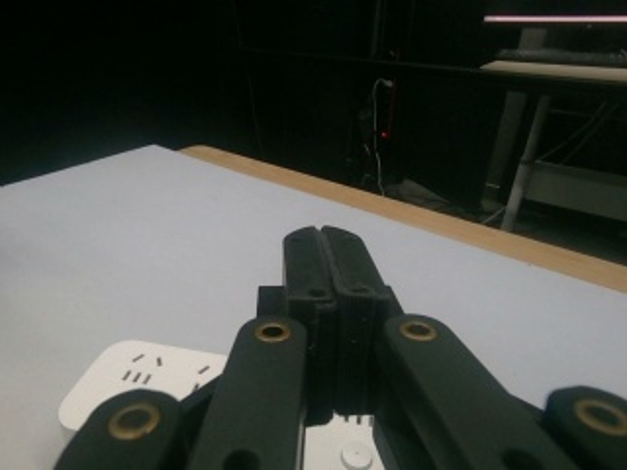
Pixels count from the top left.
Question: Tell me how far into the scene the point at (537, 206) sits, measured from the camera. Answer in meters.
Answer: 1.855 meters

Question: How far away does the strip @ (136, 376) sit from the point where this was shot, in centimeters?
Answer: 23.2 centimeters

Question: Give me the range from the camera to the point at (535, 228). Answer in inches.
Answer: 73.7 inches

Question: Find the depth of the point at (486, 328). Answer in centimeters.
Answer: 34.6 centimeters

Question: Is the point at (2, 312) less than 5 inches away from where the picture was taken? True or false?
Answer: false

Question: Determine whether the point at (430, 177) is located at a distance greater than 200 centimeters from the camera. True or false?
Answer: false

